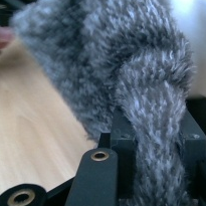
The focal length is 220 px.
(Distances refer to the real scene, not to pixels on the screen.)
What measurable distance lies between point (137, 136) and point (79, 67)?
41 millimetres

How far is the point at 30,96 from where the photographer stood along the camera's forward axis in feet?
0.984

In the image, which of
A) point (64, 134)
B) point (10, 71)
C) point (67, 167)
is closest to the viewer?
point (67, 167)

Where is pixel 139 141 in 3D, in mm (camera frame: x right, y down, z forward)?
(13, 14, 76)

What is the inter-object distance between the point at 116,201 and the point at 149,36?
60 mm

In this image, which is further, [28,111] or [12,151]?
[28,111]

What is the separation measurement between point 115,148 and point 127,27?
0.149ft

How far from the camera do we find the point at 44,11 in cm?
9.0

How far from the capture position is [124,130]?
80mm

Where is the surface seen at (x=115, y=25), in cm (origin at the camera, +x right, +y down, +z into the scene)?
(0.5, -3.0, 8.5)

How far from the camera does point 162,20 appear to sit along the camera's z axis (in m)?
0.081

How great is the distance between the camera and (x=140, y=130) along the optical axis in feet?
0.253

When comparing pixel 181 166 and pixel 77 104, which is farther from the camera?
pixel 77 104

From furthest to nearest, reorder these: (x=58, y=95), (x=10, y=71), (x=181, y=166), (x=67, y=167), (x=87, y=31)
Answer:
1. (x=10, y=71)
2. (x=58, y=95)
3. (x=67, y=167)
4. (x=87, y=31)
5. (x=181, y=166)

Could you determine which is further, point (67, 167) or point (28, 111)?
point (28, 111)

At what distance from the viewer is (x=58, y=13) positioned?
0.091 meters

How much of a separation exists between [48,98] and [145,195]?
23.5 centimetres

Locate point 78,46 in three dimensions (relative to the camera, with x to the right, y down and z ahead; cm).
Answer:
(-1.0, -2.4, 9.5)

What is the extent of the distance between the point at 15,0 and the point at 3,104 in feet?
0.455

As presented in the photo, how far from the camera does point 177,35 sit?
0.272 ft

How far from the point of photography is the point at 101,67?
0.309ft

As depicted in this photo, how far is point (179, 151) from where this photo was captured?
0.073m

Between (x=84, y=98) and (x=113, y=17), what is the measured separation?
3.8 cm
